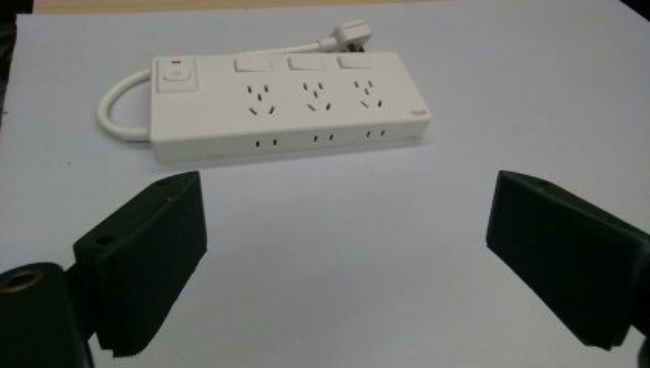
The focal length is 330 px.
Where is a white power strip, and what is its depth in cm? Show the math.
Position in the image: (287, 105)
Endpoints: (99, 107), (412, 78)
Size in pixels = √((412 − 99)² + (107 − 78)²) = 314 px
Actual size ≈ 25.1 cm
Distance from the camera = focal length × actual size ÷ size in pixels = 330 × 25.1 ÷ 314 = 26.4 cm
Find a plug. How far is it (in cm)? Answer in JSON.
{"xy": [348, 36], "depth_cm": 30.0}
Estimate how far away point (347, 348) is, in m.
0.190
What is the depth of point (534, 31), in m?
0.428
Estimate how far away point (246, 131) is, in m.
0.232
